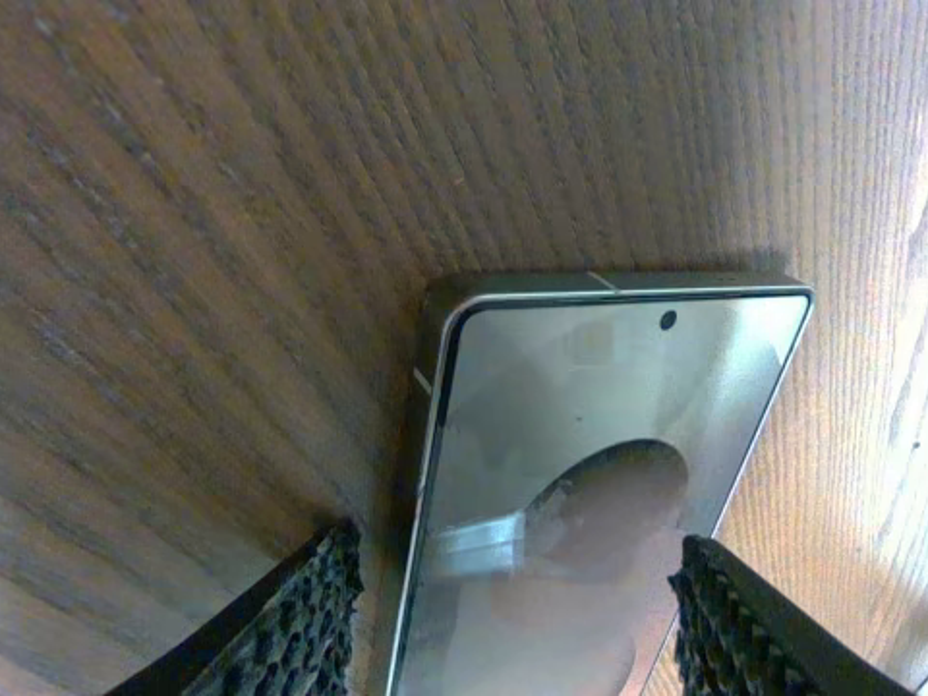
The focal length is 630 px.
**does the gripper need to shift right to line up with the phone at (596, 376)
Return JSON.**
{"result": true}

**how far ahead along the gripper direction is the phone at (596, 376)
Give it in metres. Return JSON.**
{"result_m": 0.018}

